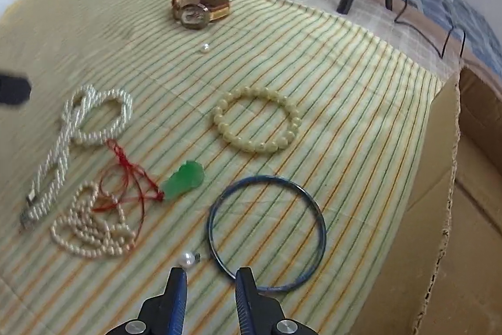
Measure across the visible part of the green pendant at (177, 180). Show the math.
Physical size ≈ 3.1 cm
Endpoints: (161, 189), (203, 168)
Size in the image = √((203 − 161)² + (189 − 168)²) = 47 px
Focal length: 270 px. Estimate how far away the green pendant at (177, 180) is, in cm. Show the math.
Distance from the camera = focal length × physical size / size in the image = 270 × 3.1 / 47 = 17.8 cm
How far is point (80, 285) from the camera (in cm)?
15.4
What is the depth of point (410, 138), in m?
0.19
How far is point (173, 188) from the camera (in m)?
0.18
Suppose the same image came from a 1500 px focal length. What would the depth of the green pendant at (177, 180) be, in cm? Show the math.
Distance from the camera = focal length × physical size / size in the image = 1500 × 3.1 / 47 = 98.9 cm
